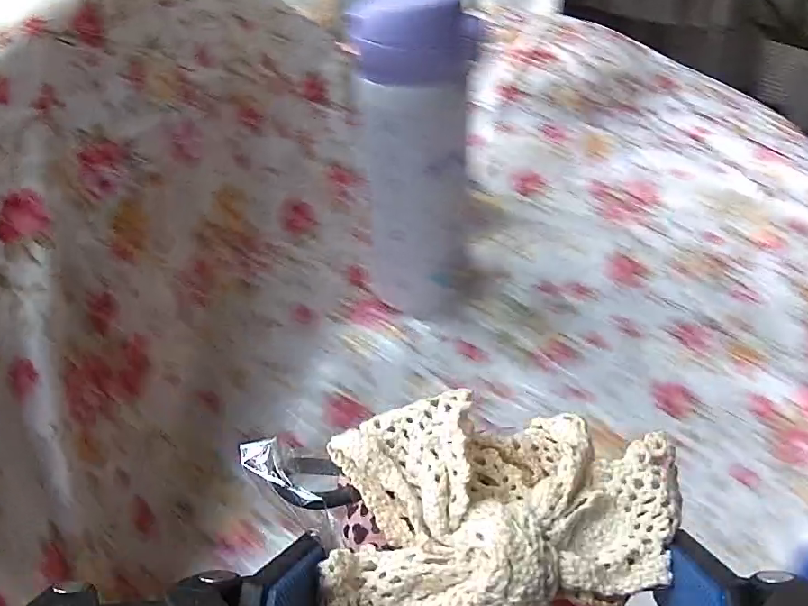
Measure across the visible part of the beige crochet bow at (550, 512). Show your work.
Physical size ≈ 7.5 cm
Edge pixels: (322, 582), (675, 474)
Size in pixels = √((675 − 322)² + (582 − 474)²) = 369 px
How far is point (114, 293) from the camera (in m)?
0.238
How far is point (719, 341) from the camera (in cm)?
39.0
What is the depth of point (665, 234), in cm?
46.0
